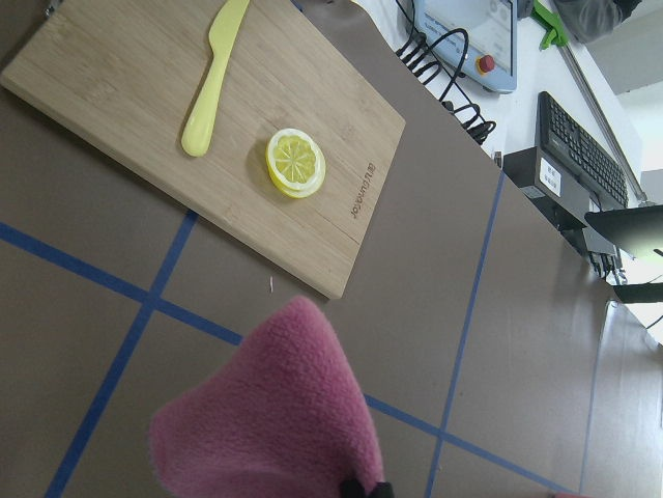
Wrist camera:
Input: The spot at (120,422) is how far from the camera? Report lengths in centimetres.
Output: Approximately 35.4 cm.
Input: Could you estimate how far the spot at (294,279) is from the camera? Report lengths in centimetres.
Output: 46.7 cm.
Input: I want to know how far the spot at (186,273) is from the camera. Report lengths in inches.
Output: Close to 15.7 in.
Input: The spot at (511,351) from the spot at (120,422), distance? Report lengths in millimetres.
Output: Around 540 mm.
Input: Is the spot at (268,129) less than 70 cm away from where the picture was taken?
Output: yes
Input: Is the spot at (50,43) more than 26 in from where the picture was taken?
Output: no
